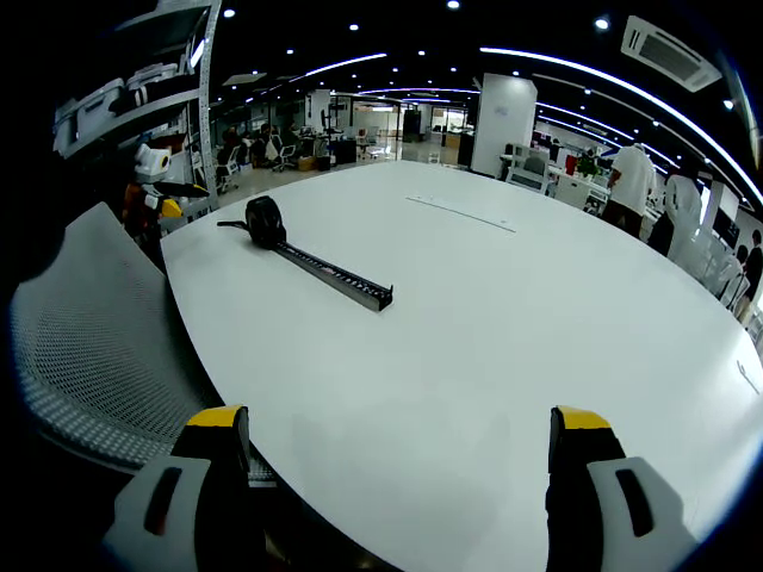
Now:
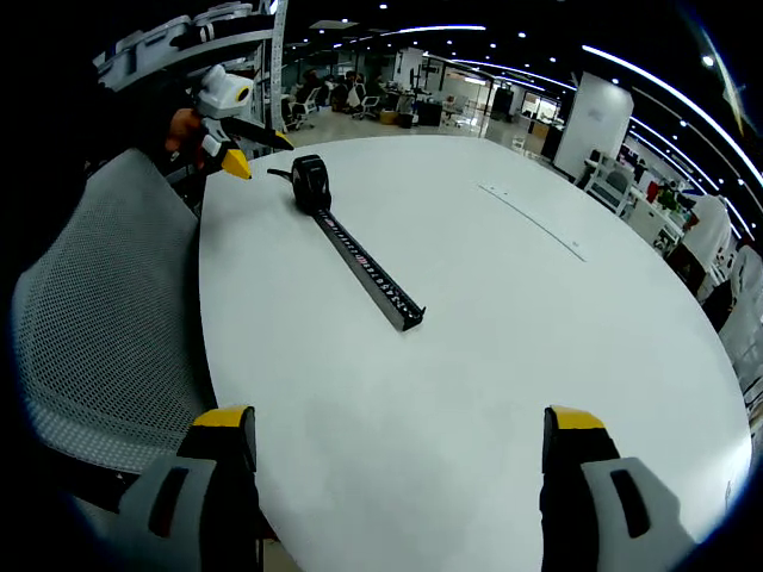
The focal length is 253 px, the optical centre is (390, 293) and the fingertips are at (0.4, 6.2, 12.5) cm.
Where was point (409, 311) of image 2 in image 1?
[380, 293]
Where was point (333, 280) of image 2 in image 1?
[303, 289]
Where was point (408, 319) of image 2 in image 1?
[381, 300]
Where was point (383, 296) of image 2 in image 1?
[354, 289]
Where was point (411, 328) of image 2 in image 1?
[386, 307]
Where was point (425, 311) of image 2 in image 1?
[392, 290]
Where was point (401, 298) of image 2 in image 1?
[370, 287]
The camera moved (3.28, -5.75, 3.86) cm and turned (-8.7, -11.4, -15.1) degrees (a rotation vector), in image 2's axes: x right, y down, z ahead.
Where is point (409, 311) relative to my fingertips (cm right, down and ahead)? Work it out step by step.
In image 1: (380, 293)
Lens distortion: small
With the camera's turn undone = (380, 293) rotated by (8.7, 11.4, 15.1) degrees = (436, 258)
Shift in y = 258 − 311 = -53 px
Pixels from centre = 258 − 293 = -35 px
Depth = (focal length × move down − pixels from centre × move ahead) ÷ shift = (253 × (-5.75) − (-35) × 3.86) ÷ (-53) = (-1454.75 − (-135.1)) ÷ (-53) = -1319.65 ÷ (-53) = 24.9 cm
Right of the camera = (x − centre x) × depth ÷ focal length = (409 − 390) × 24.9 ÷ 253 = 1.9 cm
Down from the camera = (y − centre y) × depth ÷ focal length = (311 − 293) × 24.9 ÷ 253 = 1.8 cm
From the fingertips = (right, down, depth) − fingertips = (1.9, 1.8, 24.9) − (0.4, 6.2, 12.5) = (1.5, -4.4, 12.4) cm
Between the fingers? no
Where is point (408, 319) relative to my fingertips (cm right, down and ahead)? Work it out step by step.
In image 1: (381, 300)
Lens distortion: small
With the camera's turn undone = (381, 300) rotated by (8.7, 11.4, 15.1) degrees = (435, 266)
Shift in y = 266 − 319 = -53 px
Pixels from centre = 266 − 293 = -27 px
Depth = (focal length × move down − pixels from centre × move ahead) ÷ shift = (253 × (-5.75) − (-27) × 3.86) ÷ (-53) = (-1454.75 − (-104.22)) ÷ (-53) = -1350.53 ÷ (-53) = 25.5 cm
Right of the camera = (x − centre x) × depth ÷ focal length = (408 − 390) × 25.5 ÷ 253 = 1.8 cm
Down from the camera = (y − centre y) × depth ÷ focal length = (319 − 293) × 25.5 ÷ 253 = 2.6 cm
From the fingertips = (right, down, depth) − fingertips = (1.8, 2.6, 25.5) − (0.4, 6.2, 12.5) = (1.4, -3.6, 13.0) cm
Between the fingers? no
